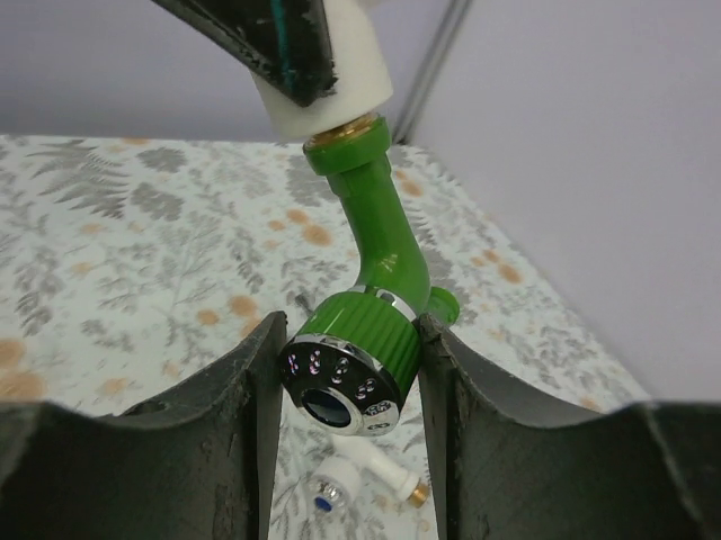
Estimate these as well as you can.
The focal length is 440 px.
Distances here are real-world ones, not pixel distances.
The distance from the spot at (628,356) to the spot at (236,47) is six hundred seventy-seven millimetres.
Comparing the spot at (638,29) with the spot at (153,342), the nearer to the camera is the spot at (153,342).
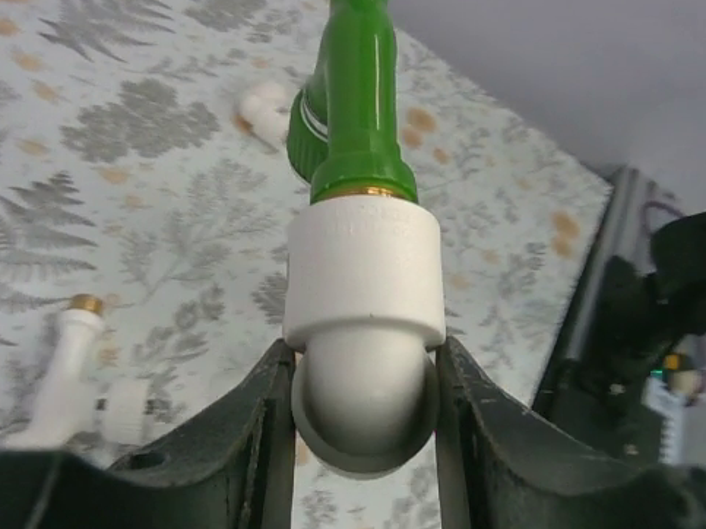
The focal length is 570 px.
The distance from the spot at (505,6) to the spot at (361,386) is seven hundred twenty-three millimetres.
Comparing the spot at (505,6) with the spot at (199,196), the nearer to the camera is the spot at (199,196).
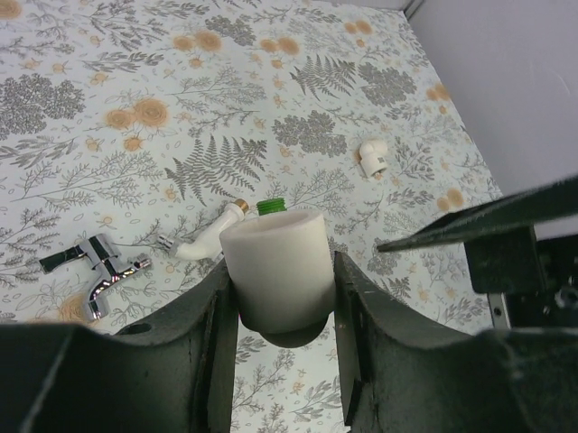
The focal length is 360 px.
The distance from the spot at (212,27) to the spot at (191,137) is two hundred nineteen millimetres.
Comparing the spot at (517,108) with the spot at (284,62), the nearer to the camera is the spot at (284,62).
